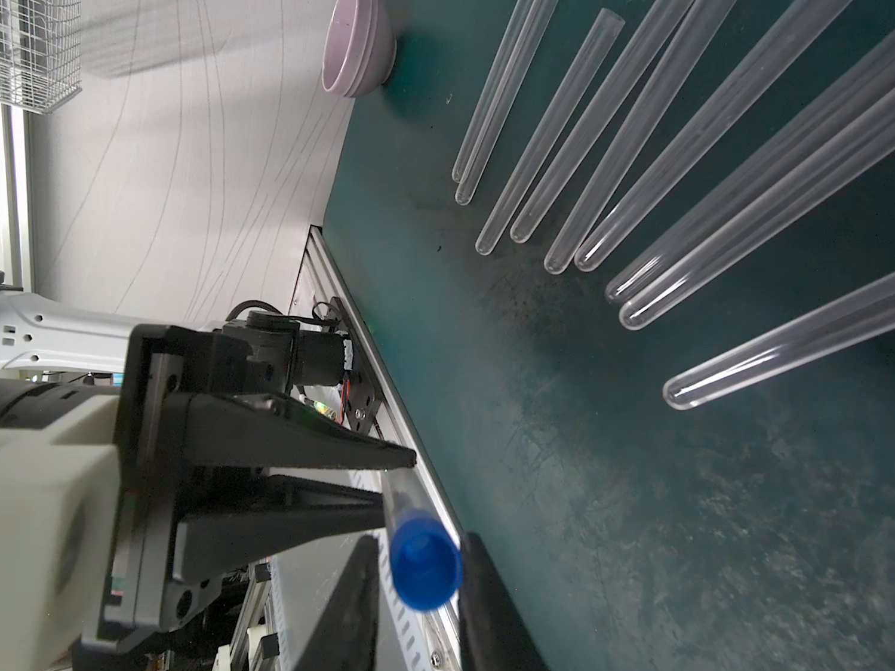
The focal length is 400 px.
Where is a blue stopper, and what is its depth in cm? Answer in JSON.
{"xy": [423, 551], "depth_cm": 8.2}
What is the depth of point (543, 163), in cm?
27.0
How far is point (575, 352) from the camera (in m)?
0.235
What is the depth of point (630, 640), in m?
0.193
